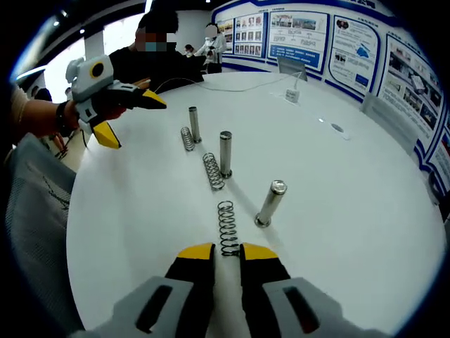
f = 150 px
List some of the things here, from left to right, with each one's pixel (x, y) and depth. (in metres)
1. metal spring: [186, 135], 0.233 m
2. silver metal pin: [193, 112], 0.188 m
3. metal spring: [216, 182], 0.172 m
4. silver metal pin: [226, 136], 0.138 m
5. metal spring: [228, 242], 0.127 m
6. silver metal pin: [278, 189], 0.097 m
7. gray mesh chair: [285, 65], 1.111 m
8. white power adapter: [292, 95], 0.367 m

